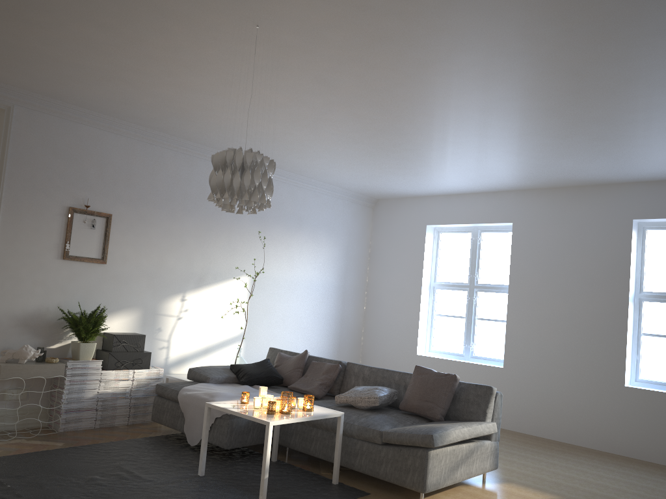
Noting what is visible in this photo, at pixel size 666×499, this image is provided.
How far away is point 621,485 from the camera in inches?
186

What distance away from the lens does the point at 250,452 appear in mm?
4692

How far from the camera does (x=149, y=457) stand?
4.33m

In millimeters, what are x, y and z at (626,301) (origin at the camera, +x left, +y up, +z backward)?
(-3015, -444, -5922)

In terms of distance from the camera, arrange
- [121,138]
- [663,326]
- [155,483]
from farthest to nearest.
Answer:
1. [663,326]
2. [121,138]
3. [155,483]

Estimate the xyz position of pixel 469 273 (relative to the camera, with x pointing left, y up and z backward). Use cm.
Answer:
(-175, -19, -739)

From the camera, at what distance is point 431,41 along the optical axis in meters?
3.25

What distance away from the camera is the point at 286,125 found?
5.05m

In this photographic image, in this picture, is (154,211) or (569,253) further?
(569,253)

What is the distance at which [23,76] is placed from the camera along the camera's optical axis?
4.40 metres

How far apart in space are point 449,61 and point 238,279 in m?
3.55

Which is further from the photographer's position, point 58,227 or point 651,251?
point 651,251

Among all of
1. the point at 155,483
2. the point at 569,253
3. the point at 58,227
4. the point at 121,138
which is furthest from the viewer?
the point at 569,253

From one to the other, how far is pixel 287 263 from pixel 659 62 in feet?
15.3

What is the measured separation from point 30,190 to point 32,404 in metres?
1.77

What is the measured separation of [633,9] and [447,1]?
87 cm

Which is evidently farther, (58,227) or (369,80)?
(58,227)

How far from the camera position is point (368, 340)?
808cm

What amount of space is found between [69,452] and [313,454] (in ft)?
5.93

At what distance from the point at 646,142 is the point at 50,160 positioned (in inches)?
196

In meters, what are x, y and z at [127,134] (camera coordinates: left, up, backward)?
(1.95, 1.17, -5.47)

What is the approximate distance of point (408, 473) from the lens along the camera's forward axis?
3.82m

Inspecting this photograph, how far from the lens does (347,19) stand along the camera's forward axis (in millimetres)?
3077
